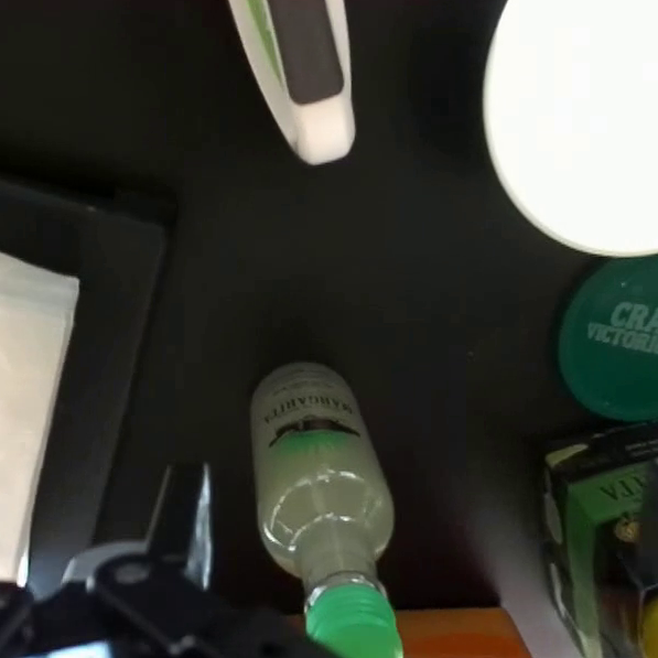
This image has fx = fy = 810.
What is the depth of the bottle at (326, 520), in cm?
27.6
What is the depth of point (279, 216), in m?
0.33
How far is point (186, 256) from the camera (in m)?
0.34
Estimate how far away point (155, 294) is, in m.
0.32
